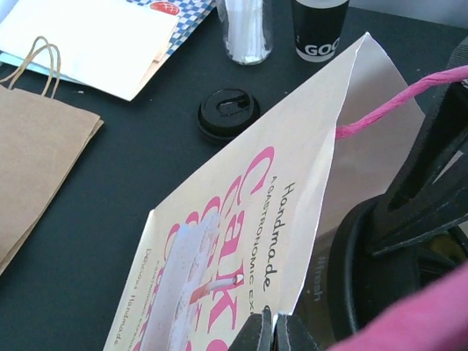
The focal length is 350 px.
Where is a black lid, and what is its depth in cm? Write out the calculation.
Pixel: (227, 113)
Edge pixels: (203, 133), (249, 94)
Size in pixels = √((249 − 203)² + (133 − 94)²) = 60 px
Physical size ≈ 8.0 cm
Distance = focal length × physical size / size in pixels = 350 × 8.0 / 60 = 46.7 cm
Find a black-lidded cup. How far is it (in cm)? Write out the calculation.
Pixel: (319, 19)
Edge pixels: (294, 31), (341, 31)
Size in pixels = 341 − 294 = 47 px
Physical size ≈ 6.5 cm
Distance = focal length × physical size / size in pixels = 350 × 6.5 / 47 = 48.4 cm
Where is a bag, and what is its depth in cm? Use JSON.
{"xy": [39, 136], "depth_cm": 45.0}
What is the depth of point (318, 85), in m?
0.157
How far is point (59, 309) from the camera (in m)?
0.371
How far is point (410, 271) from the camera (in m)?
0.113
